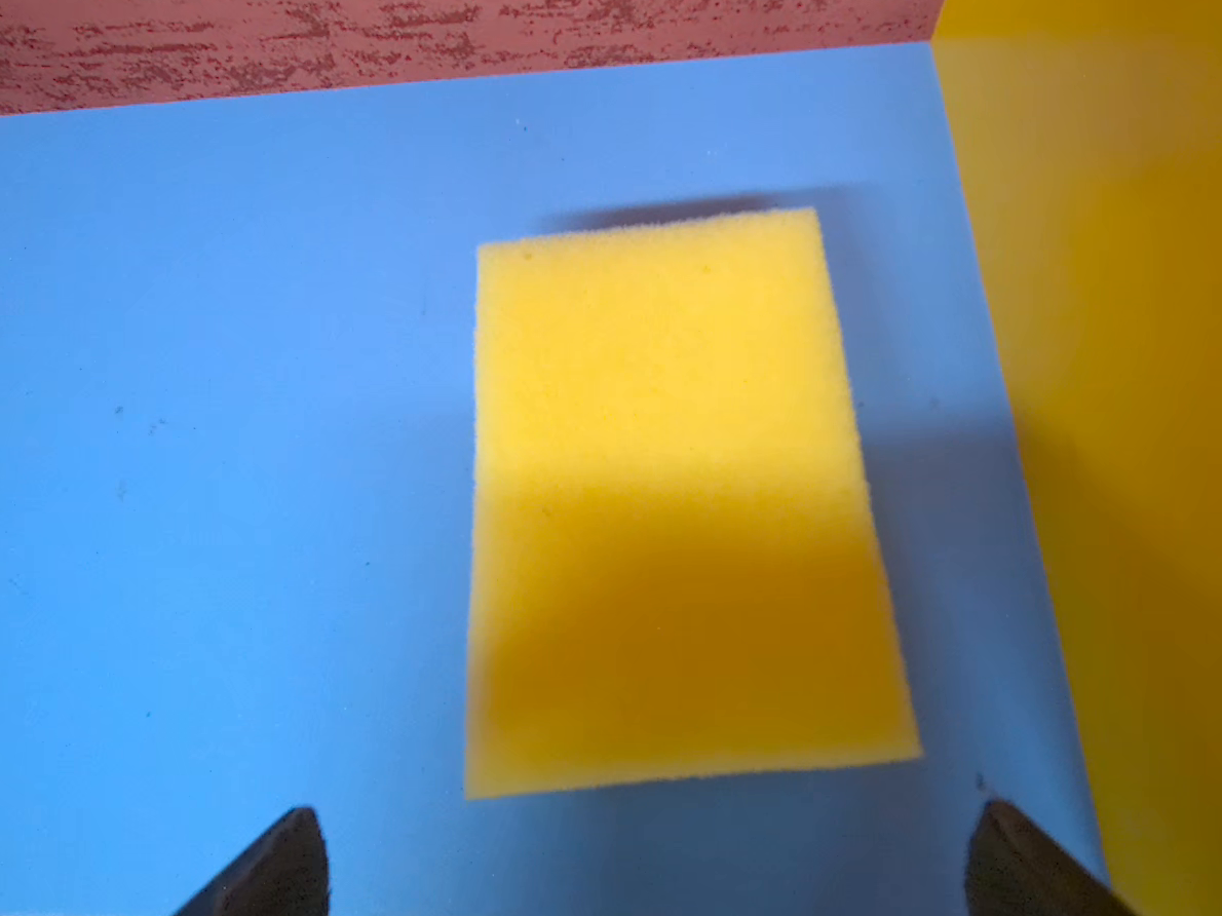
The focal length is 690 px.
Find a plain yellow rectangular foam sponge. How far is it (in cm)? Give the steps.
Pixel: (680, 588)
Endpoints: (647, 227), (693, 775)
Apparent span = sqrt((693 - 647)**2 + (775 - 227)**2) = 550 px
Real span ~ 9.6 cm
Depth = focal length * real span / apparent span = 690 * 9.6 / 550 = 12.0 cm
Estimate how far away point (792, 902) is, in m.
0.124
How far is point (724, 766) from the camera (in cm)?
10.8
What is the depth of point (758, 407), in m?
0.127
